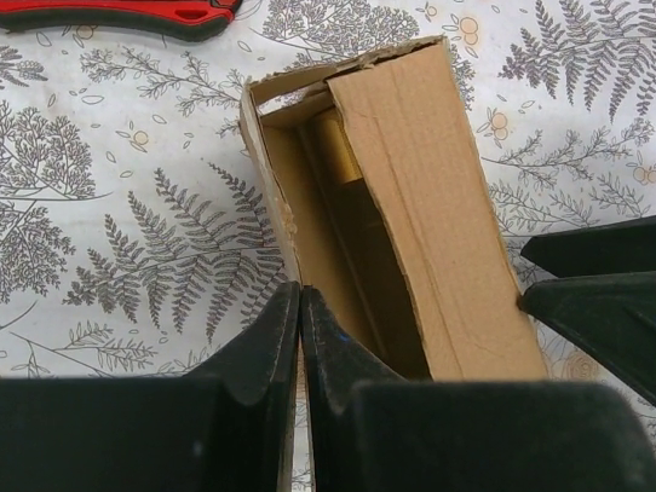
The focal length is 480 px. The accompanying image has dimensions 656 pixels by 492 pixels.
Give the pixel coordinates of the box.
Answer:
(272,171)

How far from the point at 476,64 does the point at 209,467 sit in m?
0.301

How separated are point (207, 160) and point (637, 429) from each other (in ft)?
0.828

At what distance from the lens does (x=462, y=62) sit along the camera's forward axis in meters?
0.286

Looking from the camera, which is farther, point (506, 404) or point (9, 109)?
point (9, 109)

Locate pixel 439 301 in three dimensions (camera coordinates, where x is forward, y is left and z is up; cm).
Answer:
(19.2, -4.4, -2.2)

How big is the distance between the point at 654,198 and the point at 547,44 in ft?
0.410

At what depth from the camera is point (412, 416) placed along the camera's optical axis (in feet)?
0.106

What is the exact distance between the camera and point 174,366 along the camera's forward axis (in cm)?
26.7

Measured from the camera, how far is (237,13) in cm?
25.9

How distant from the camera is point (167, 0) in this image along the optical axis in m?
0.236

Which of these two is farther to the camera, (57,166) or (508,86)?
(508,86)

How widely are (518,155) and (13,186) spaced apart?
11.49 inches

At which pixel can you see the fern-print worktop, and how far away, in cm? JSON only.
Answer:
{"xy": [73, 189], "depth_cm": 24.9}

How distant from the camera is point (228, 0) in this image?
0.242 metres

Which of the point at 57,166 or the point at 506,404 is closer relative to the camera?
the point at 506,404

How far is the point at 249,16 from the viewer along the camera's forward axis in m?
0.260

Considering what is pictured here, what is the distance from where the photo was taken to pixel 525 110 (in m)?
0.297

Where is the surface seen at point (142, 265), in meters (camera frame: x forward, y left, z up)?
(0.259, 0.103, -0.011)
